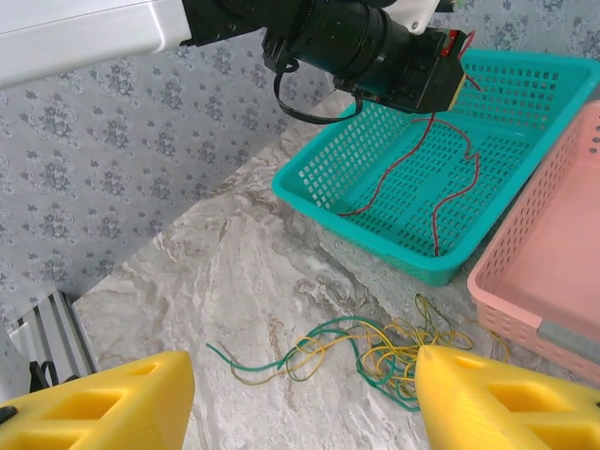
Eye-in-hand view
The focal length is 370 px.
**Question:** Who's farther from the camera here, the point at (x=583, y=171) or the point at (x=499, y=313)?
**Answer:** point at (x=583, y=171)

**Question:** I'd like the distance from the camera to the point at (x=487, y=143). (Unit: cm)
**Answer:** 54.0

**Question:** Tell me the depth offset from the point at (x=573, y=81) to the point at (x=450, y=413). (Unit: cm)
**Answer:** -37.1

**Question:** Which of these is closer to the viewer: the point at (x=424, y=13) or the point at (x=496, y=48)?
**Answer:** point at (x=424, y=13)

